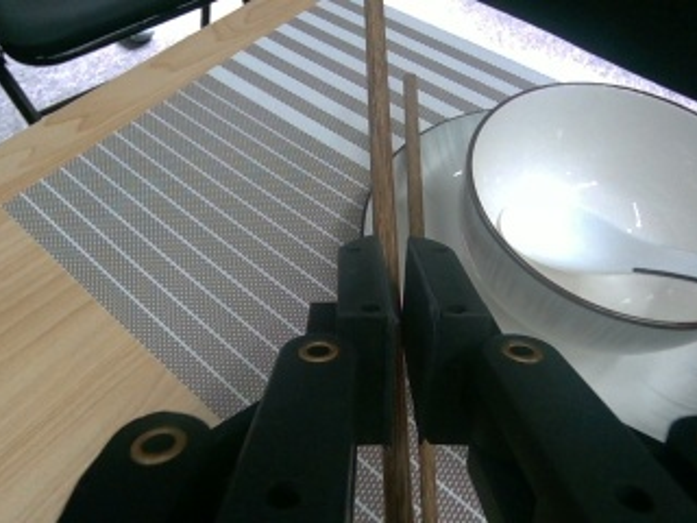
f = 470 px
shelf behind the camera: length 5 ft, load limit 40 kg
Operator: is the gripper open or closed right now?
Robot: closed, or nearly so
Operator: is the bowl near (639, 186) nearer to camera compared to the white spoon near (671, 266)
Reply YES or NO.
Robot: NO.
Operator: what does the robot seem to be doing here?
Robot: setting or clearing a table
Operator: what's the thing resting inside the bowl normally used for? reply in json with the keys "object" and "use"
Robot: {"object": "spoon", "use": "scooping up and eating food like soup"}
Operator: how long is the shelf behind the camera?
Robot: 5 ft
